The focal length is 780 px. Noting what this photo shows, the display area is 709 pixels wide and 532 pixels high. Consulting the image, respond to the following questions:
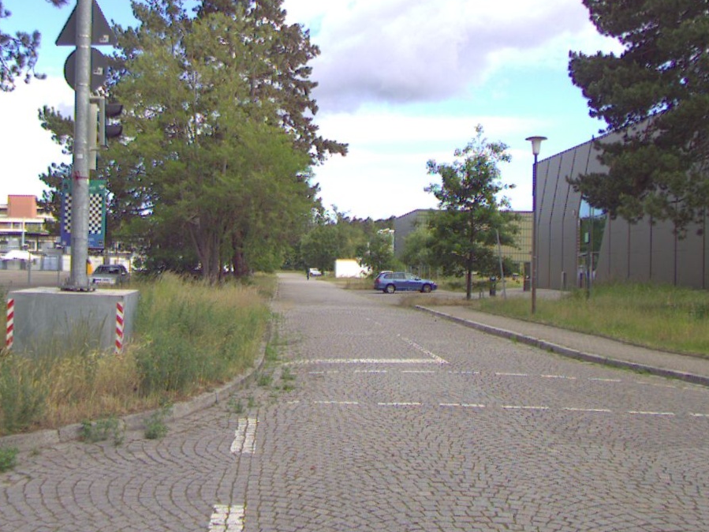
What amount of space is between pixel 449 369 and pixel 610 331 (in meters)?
8.02

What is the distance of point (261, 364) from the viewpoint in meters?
11.5

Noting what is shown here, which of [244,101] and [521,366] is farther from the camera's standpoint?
[244,101]

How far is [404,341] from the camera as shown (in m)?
15.2

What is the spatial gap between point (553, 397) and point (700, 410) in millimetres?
1498

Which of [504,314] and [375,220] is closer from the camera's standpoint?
[504,314]

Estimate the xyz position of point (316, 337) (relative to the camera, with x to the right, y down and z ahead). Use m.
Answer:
(-0.78, 1.36, 15.52)

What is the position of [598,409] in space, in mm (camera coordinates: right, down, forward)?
(2548, 1456, 8786)

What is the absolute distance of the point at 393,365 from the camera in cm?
1149

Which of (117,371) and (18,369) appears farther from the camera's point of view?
(117,371)

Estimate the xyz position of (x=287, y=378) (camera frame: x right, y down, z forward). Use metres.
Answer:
(-0.89, 1.41, 10.18)

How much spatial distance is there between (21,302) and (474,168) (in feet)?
96.4

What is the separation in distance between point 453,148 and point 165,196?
55.8 ft

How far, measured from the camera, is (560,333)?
17.9m

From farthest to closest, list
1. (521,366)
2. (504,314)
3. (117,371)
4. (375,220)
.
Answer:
(375,220), (504,314), (521,366), (117,371)

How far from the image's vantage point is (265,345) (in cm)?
1379

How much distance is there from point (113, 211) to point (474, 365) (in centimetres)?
3609

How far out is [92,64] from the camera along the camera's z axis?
31.9 feet

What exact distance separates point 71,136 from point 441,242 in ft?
88.9

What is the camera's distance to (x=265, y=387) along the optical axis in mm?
9340

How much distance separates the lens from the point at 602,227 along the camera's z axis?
52475 mm

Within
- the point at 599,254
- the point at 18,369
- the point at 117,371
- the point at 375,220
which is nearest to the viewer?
the point at 18,369

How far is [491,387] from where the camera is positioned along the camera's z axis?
9910 millimetres
